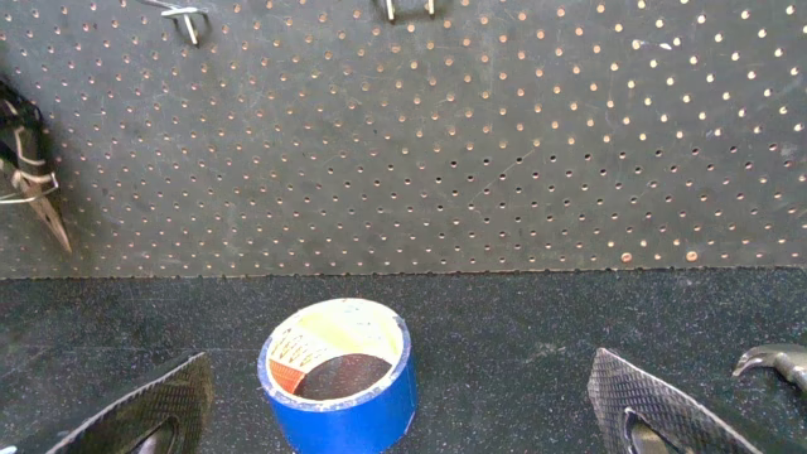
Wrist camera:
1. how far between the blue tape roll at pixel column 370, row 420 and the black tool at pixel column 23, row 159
368 mm
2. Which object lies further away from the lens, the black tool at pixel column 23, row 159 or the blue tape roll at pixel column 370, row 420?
The black tool
